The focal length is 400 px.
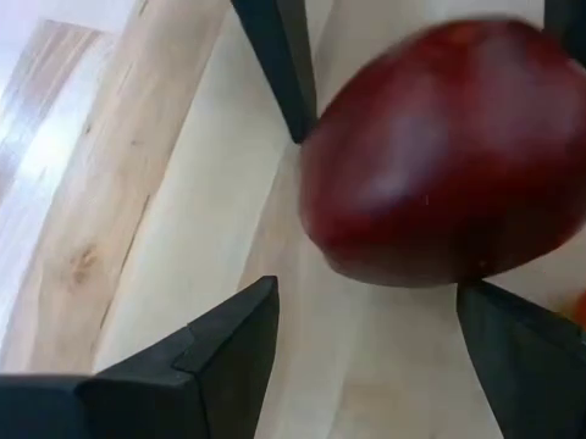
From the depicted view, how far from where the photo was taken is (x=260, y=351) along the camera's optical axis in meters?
0.09

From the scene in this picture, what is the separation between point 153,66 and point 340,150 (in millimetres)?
117

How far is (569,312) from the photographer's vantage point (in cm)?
12.1

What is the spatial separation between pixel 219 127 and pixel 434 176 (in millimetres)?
105

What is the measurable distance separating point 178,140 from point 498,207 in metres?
0.13

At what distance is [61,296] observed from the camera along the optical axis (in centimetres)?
16.2

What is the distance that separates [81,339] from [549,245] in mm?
161

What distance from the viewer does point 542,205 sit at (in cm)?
7.7

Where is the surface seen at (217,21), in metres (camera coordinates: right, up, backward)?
(-0.031, 0.084, -0.172)

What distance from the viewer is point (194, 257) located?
0.15 meters

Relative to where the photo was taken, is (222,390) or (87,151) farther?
(87,151)

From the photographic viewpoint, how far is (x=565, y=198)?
0.08 metres

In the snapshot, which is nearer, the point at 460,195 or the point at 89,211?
the point at 460,195

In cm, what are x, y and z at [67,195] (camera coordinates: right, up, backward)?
(-9.1, 1.0, -17.0)

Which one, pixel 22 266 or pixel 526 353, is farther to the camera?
pixel 22 266

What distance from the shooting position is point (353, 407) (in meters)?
0.13

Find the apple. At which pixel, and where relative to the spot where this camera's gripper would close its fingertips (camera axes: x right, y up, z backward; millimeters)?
[453,145], offset (11, 35, 30)

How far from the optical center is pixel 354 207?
0.09 metres
